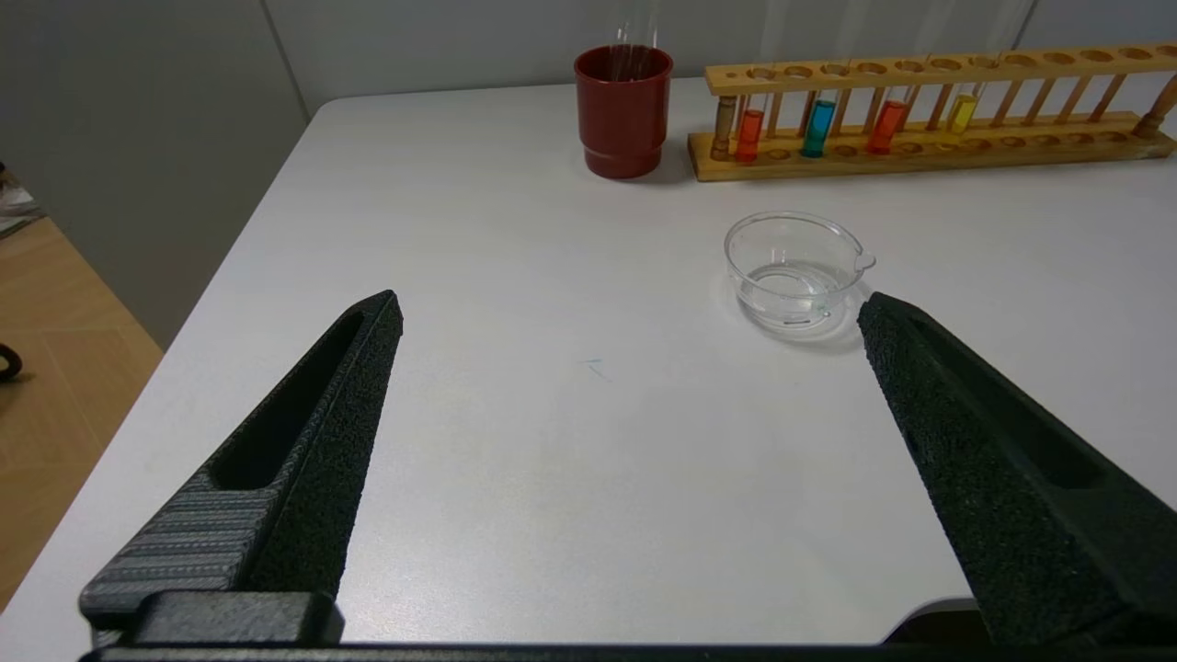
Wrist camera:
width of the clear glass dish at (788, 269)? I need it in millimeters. 93 mm
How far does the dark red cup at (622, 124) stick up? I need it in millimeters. 83 mm
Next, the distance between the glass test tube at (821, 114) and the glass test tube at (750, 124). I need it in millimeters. 57 mm
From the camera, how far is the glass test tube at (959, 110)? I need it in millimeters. 496 mm
